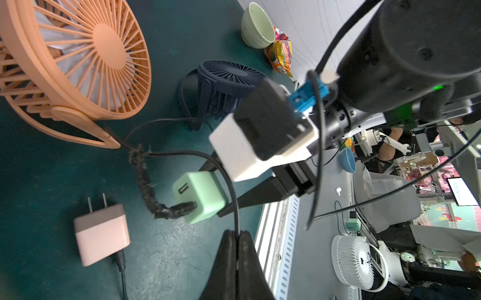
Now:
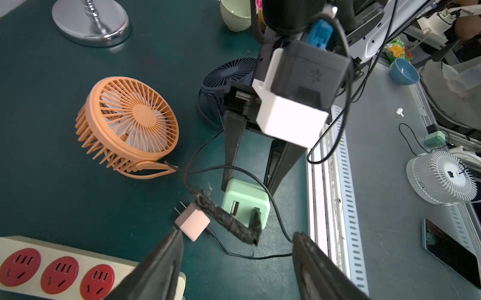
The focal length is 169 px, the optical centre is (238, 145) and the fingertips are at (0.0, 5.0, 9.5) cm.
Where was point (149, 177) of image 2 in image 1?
[67, 138]
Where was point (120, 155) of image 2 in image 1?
[30, 75]
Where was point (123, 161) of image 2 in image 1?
[28, 89]
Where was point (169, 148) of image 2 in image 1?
[124, 113]
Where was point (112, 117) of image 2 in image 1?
[51, 19]
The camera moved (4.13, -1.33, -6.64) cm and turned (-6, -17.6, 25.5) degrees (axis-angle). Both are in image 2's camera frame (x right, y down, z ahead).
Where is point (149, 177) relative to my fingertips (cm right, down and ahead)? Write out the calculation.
Same point in image 1: (67, 138)
Lens distortion: small
Without the rotation = (67, 138) rotated by (6, 17.6, -25.5) degrees = (156, 173)
Shift in x = 156 − 149 = 7 px, too small to triangulate
Depth ≈ 29.9 cm
Right of the camera ≈ -15.7 cm
Down from the camera ≈ 5.2 cm
Offset = (right, down, depth) − fingertips = (-15.7, 5.2, 29.9) − (0.0, 5.0, 9.5) = (-15.7, 0.2, 20.4) cm
Between the fingers? no
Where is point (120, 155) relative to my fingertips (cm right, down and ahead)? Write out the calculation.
Same point in image 1: (30, 75)
Lens distortion: small, but non-square pixels can throw off triangulation
Depth ≈ 22.0 cm
Right of the camera = (x − centre x) × depth / focal length = (120 − 238) × 22.0 / 169 = -15.4 cm
Down from the camera = (y − centre y) × depth / focal length = (155 − 145) × 22.0 / 169 = 1.3 cm
Offset = (right, down, depth) − fingertips = (-15.4, 1.3, 22.0) − (0.0, 5.0, 9.5) = (-15.4, -3.7, 12.5) cm
Between the fingers? no
